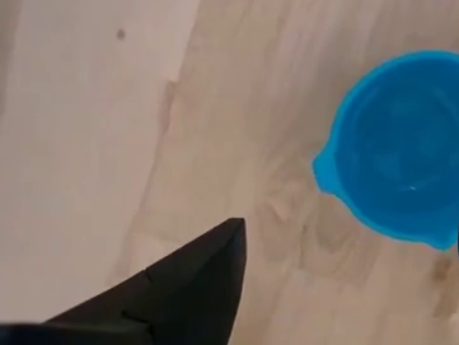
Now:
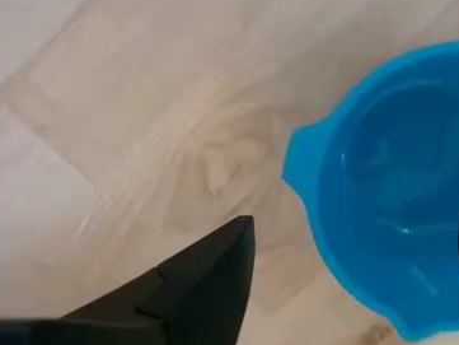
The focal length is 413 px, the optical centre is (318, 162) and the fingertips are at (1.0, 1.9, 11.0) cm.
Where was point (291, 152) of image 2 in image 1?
[317, 173]
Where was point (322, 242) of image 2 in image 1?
[366, 219]
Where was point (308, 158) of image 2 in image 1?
[328, 171]
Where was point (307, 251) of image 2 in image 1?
[363, 231]
